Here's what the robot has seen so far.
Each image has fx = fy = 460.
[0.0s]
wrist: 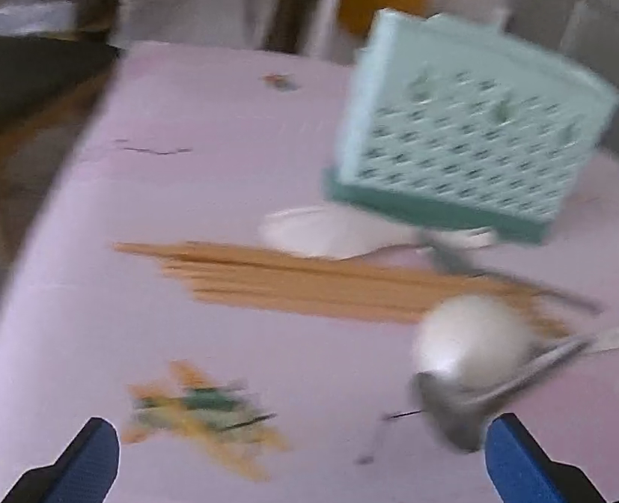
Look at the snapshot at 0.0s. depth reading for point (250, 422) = 17.1 cm
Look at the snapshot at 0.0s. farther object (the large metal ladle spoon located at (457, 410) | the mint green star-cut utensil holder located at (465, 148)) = the mint green star-cut utensil holder
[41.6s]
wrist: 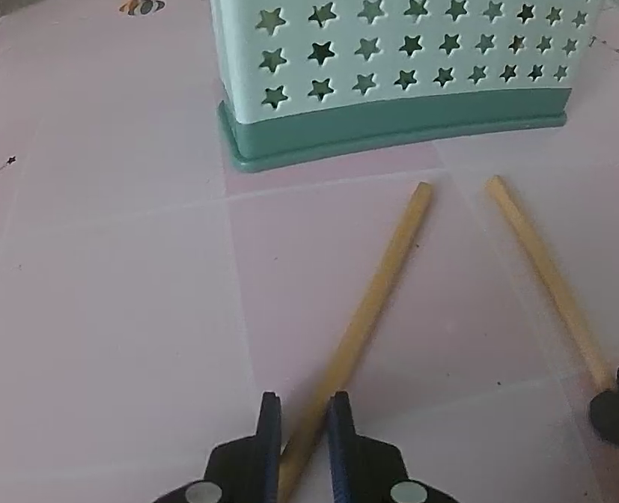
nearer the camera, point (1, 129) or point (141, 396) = point (141, 396)
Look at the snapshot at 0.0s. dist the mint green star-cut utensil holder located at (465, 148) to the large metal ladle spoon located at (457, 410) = 17.3 cm
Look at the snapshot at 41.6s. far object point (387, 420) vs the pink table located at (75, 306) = the pink table located at (75, 306)
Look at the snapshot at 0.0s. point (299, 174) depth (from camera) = 32.7 cm
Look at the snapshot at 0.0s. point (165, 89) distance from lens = 41.2 cm
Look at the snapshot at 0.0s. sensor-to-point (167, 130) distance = 34.3 cm
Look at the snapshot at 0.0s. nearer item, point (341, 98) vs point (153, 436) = point (153, 436)
